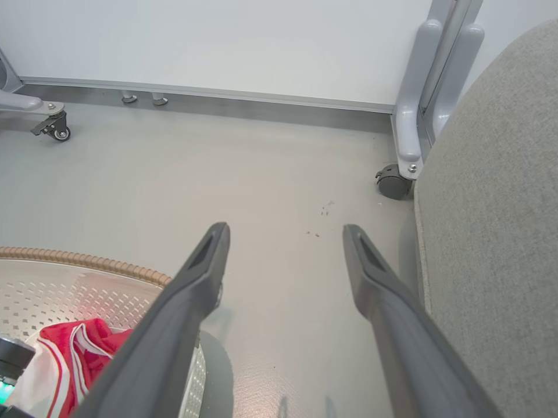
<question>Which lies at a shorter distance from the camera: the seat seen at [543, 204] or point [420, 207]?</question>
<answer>The seat seen at [543, 204]</answer>
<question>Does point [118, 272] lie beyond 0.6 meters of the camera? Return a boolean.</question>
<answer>False</answer>
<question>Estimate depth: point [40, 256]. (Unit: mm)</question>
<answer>272 millimeters</answer>
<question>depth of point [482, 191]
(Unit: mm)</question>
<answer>215 millimeters</answer>
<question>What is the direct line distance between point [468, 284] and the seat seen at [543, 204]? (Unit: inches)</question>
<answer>3.0 inches</answer>
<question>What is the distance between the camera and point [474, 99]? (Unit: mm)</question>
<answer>270 millimeters</answer>
